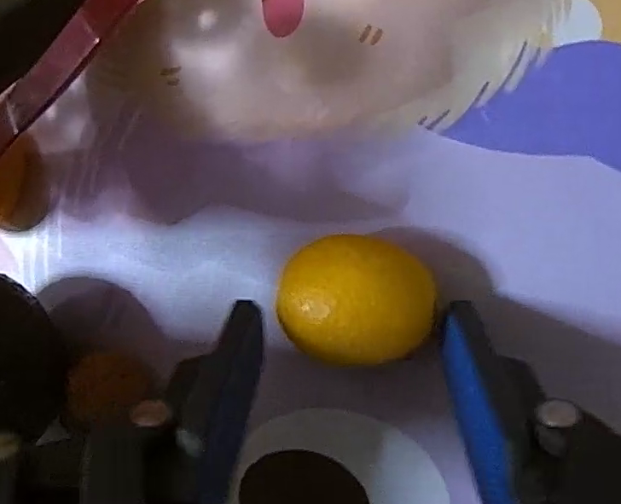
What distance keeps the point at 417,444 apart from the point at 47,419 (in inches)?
4.18

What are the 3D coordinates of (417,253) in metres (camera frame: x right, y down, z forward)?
(0.027, 0.001, 0.131)

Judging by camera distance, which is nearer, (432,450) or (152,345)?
(432,450)

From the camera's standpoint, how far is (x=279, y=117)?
141mm

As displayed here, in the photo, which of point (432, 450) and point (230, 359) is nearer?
point (230, 359)

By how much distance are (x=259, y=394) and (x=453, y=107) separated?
95 mm

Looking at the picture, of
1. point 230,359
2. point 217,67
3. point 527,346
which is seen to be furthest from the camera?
point 217,67

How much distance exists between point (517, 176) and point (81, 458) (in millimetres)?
115

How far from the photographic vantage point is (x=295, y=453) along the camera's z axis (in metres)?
0.142

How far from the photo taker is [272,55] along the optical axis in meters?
0.142

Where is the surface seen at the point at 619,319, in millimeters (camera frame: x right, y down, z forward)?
(77, 20, 115)

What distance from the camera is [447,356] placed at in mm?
114

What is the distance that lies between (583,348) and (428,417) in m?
0.044

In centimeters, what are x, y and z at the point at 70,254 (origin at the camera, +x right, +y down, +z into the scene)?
(-8.2, 0.3, 16.5)

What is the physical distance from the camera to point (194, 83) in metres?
0.150

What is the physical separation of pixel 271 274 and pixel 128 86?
3.07 inches

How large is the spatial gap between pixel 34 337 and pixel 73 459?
0.236 feet

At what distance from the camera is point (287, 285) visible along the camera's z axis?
0.382 ft

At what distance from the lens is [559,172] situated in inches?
4.70

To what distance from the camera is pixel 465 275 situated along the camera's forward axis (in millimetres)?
127

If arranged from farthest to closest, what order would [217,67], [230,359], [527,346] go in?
[217,67] → [527,346] → [230,359]

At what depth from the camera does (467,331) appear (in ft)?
0.351
